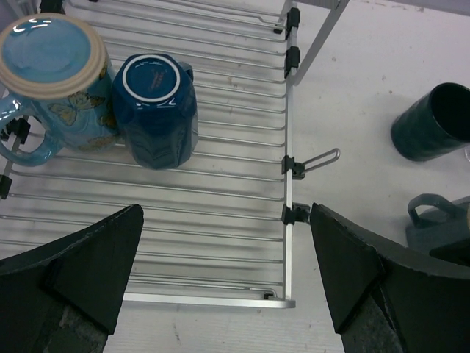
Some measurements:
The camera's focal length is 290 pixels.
(1) If an editor dragged the two together until they overlapped, respecting occlusion by depth, which of the blue mug at x=154, y=95 or the dark green mug at x=433, y=129 would stay fully visible?
Solution: the blue mug
(2) If this photo were printed on thin paper and held up to a light, would the blue mug at x=154, y=95 look to the left or right of the dark green mug at x=433, y=129 when seen from the front?
Solution: left
(3) A curtain drawn sideways across the camera's view hides the dark green mug at x=433, y=129 sooner than the blue mug at x=154, y=95. Was it drawn from the left or right?
Solution: right
(4) Sorting objects by depth in ascending order, with depth measured from the camera, which comes first, the blue mug at x=154, y=95 or the dark green mug at x=433, y=129?
Solution: the blue mug
